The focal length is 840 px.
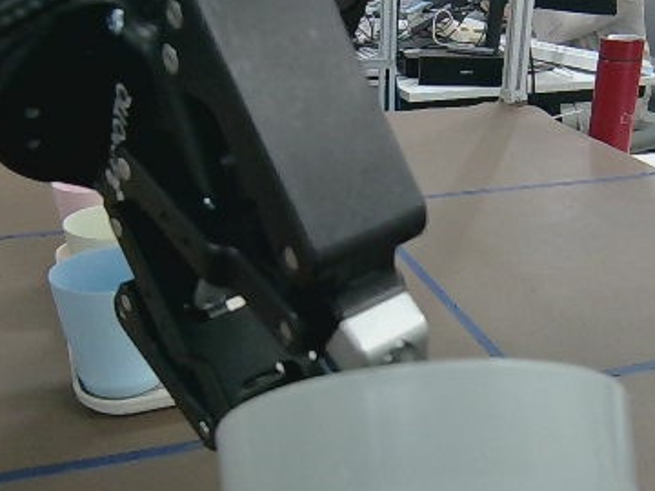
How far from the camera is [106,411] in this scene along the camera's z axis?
1.787 feet

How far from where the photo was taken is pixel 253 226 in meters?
0.191

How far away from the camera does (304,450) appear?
123 mm

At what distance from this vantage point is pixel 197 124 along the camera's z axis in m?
0.189

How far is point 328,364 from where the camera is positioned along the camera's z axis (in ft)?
0.591

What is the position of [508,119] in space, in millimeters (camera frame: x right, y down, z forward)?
(273, -190, 1272)

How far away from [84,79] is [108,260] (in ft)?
1.254

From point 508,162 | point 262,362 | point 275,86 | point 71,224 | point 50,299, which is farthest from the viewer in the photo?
point 508,162

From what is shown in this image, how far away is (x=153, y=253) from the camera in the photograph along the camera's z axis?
241 mm

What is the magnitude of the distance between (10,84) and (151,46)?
3.7cm

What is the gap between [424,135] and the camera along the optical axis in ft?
3.891

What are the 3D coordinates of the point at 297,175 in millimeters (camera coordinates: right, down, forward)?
(-6, -14, 167)

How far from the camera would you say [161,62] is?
18.8cm

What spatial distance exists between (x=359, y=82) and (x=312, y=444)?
3.38 inches

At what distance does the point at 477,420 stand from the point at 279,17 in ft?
0.317

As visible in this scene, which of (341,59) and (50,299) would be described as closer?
(341,59)

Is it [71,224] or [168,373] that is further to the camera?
[71,224]

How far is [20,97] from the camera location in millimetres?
206

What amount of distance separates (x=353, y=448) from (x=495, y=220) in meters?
0.778

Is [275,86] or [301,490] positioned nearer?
[301,490]

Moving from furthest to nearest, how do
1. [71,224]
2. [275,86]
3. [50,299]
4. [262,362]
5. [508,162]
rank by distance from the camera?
[508,162] > [50,299] > [71,224] > [262,362] > [275,86]

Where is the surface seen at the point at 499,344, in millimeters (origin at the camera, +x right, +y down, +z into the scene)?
(130, 75, 626)
